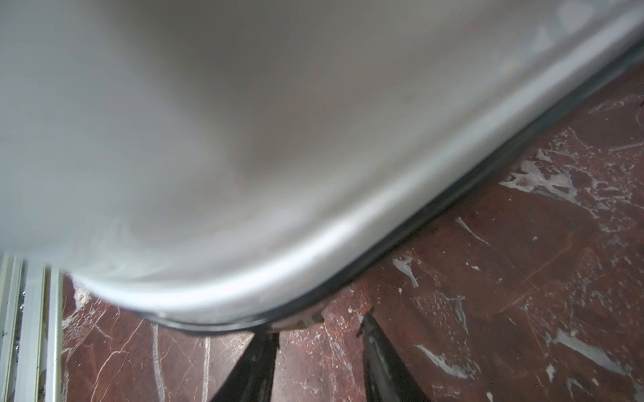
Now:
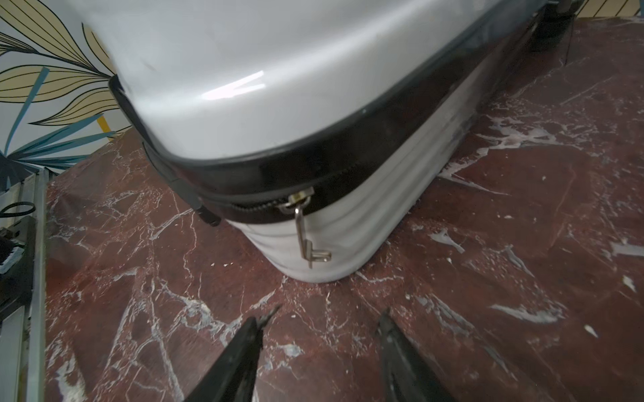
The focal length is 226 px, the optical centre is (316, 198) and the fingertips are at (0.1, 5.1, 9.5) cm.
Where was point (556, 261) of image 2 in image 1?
[496, 328]
